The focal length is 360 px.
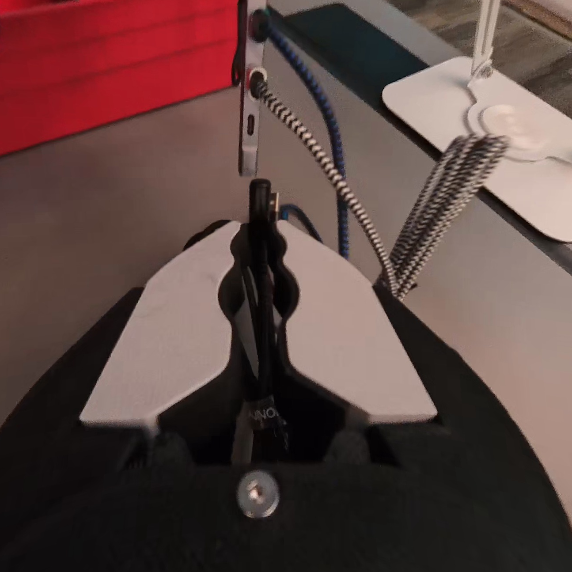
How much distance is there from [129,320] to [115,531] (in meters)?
0.044

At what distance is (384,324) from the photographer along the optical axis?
86mm

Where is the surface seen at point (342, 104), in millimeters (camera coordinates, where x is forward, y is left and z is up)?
(345, -56, 185)

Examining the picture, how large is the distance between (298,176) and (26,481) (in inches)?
10.76

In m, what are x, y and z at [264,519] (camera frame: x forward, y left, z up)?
(0.052, 0.003, -0.031)

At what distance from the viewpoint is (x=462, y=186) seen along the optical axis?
124 millimetres

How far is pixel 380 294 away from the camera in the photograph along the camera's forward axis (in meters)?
0.096

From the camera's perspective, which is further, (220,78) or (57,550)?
(220,78)

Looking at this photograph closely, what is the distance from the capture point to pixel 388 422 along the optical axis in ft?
0.223

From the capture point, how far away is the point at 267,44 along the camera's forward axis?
1.223 feet

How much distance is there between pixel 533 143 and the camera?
342 millimetres

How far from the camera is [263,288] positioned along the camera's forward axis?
149mm

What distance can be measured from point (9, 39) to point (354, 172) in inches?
10.21

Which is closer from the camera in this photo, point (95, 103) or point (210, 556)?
point (210, 556)

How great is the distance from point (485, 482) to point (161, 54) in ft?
1.035

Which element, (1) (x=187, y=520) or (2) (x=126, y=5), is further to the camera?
(2) (x=126, y=5)

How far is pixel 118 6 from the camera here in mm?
206
